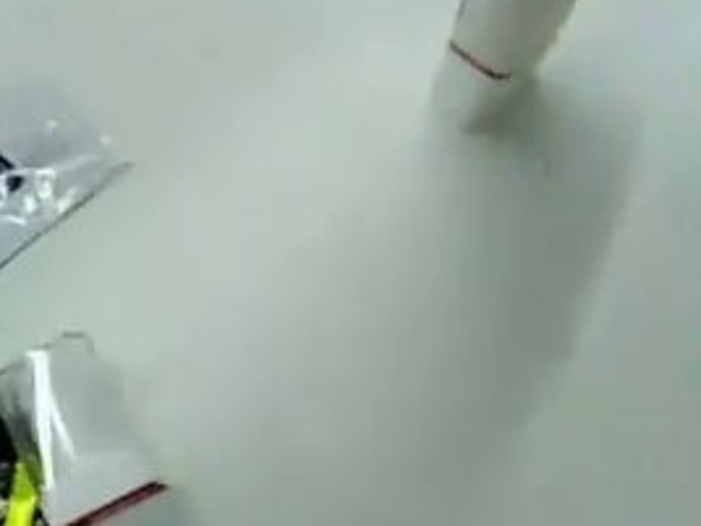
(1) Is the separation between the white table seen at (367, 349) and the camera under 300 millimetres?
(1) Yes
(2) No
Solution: 1
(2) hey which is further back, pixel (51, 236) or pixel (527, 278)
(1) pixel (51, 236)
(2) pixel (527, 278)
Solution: 2
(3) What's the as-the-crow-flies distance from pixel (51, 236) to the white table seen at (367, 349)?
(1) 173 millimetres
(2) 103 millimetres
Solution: 2
